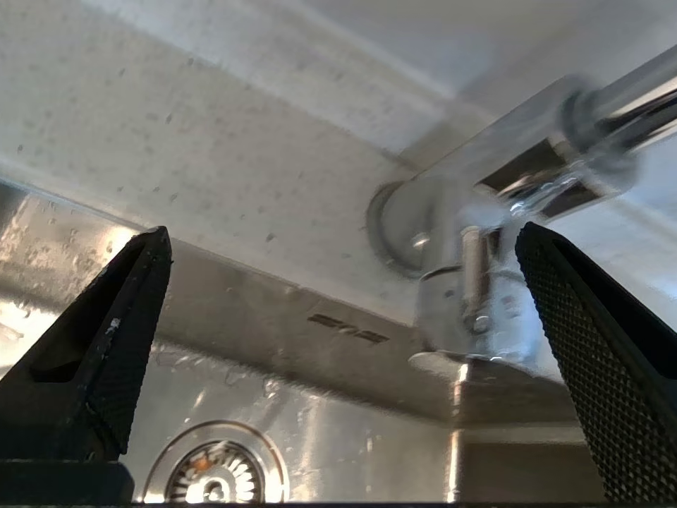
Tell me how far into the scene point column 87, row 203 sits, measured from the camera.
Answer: 0.170 metres
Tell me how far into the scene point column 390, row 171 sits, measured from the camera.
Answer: 0.254 metres
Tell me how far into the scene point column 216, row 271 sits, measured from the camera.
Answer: 0.210 metres
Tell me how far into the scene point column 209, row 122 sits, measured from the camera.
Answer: 0.204 metres
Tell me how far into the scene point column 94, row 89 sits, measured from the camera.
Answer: 0.180 metres
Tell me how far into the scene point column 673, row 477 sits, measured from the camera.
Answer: 0.077 metres
